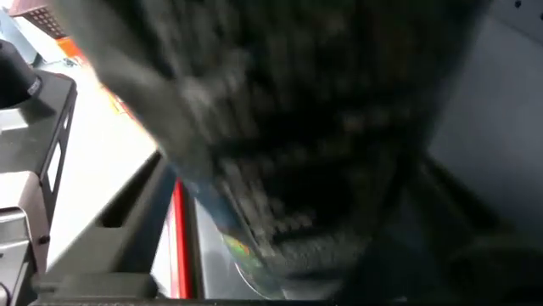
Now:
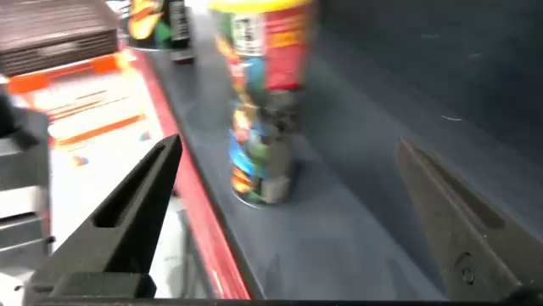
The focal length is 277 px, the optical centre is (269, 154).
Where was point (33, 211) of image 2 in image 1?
[18, 206]
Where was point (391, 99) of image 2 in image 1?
out of view
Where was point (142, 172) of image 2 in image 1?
on the gripper
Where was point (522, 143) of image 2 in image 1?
out of view
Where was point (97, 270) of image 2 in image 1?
on the gripper
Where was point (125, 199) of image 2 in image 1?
on the gripper
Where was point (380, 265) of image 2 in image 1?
out of view
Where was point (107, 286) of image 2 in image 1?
on the gripper
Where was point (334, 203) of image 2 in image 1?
out of view
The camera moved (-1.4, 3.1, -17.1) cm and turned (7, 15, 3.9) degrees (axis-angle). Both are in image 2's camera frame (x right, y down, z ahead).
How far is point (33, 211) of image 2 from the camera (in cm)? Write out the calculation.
Same point in image 1: (18, 206)
Lens distortion: small
Corrected for the turn = (18, 206) rotated by (-7, -15, -3.9) degrees = (-171, 297)
Disparity in x = -171 - 33 = -204 px
Pixels from centre = -171 - 269 = -440 px
Depth = (focal length × move right - pixels from centre × move ahead) / disparity = (277 × (-1.4) - (-440) × (-17.1)) / (-204) = (-387.8 - 7524) / (-204) = -7911.8 / (-204) = 38.8 cm
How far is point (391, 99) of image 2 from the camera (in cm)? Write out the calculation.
Same point in image 1: out of view, so can't triangulate
Depth by eye ≈ 39.9 cm
